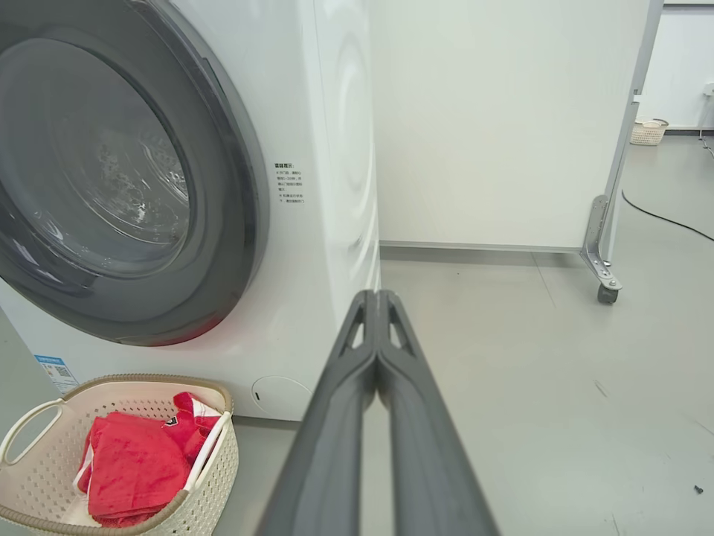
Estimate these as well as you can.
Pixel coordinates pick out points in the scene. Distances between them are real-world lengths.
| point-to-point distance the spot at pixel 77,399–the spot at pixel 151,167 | 15.0 inches |
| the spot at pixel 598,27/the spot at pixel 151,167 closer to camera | the spot at pixel 151,167 |
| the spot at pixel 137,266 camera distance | 18.8 inches |
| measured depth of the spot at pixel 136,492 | 17.4 inches |
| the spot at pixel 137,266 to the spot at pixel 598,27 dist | 33.0 inches |
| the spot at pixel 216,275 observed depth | 16.0 inches |
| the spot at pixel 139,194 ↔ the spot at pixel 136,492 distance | 14.4 inches |
